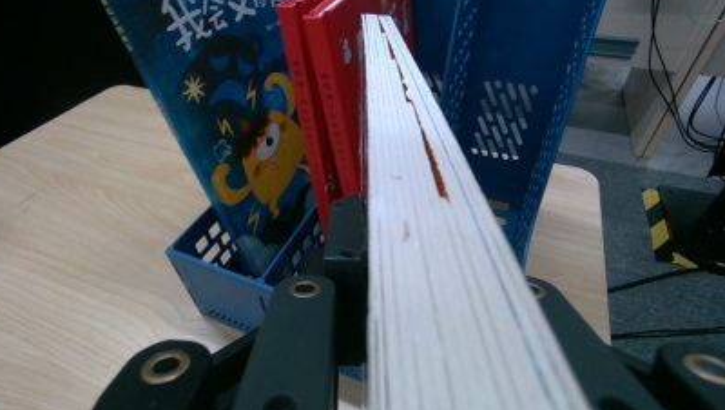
The surface at (573, 296) closer than 170 mm to the lens? no
Tell me the distance from the viewpoint to the surface at (662, 260). Use mm. Roughly is fine. Leave out the unit. 1123
Distance of the surface at (448, 60) from camera < 100 mm? no
What is the distance between the camera and the surface at (615, 51) in mm? Roughly is fine. Leave out the unit. 1275
Estimate the camera's range to the surface at (357, 185). Use mm. Roughly is fine. Leave out the unit. 252
Compute the norm of the vector from the surface at (24, 214) to the surface at (512, 39). Use mm. Roughly is fine. Leave out the unit. 569
How do the surface at (24, 214) and the surface at (512, 39) compare, which is closer to the camera? surface at (512, 39)
Estimate the true distance between the surface at (615, 51) and the surface at (357, 185). Use mm. Roughly is fine. Leave out the unit. 1402
